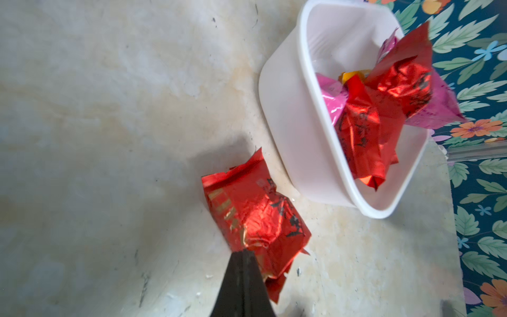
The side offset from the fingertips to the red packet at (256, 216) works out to 0.006 meters to the right.
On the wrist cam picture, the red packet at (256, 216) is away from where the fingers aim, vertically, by 0.007 meters up.
